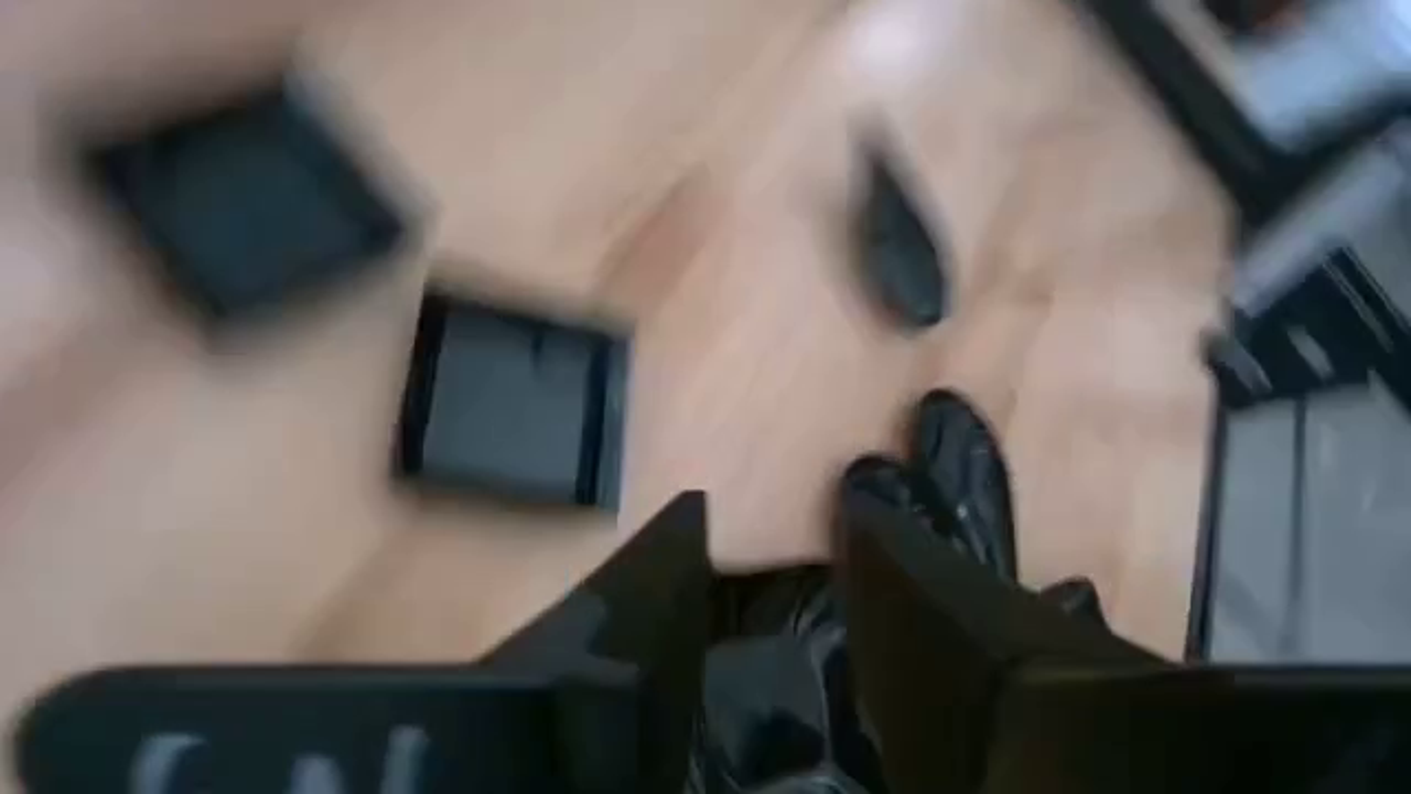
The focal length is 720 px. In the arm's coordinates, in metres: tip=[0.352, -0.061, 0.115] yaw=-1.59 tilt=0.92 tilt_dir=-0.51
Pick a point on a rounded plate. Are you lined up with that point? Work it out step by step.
Rounded plate: pixel (759, 676)
Where the gripper would land, going straight down: (529, 618)
Gap right in the picture: about 0.068 m
Gap up in the picture: about -0.014 m
Picture right, in the arm's axes = (cos(yaw), sin(yaw)) = (cos(-1.59), sin(-1.59)) = (-0.019, -1.000)
Picture up, in the arm's axes = (-sin(yaw), cos(yaw)) = (1.000, -0.019)
Move = gap right * picture right + gap up * picture up = 0.068 * (-0.019, -1.000) + (-0.014) * (1.000, -0.019) = (-0.015, -0.068) m
Goal = tip + move = (0.352, -0.061) + (-0.015, -0.068) = (0.337, -0.129) m
Distance to move = sqrt((-0.015)^2 + (-0.068)^2) = 0.070 m
Lined up (within 0.02 m)? 0.070 >= 0.02, so no
